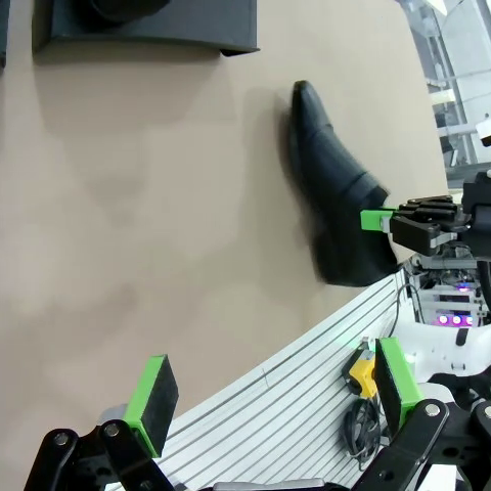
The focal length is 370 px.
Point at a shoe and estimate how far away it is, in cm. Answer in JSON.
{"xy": [353, 256], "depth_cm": 45.4}
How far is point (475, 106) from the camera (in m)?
2.987
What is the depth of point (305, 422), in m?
0.690
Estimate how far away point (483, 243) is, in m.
0.332
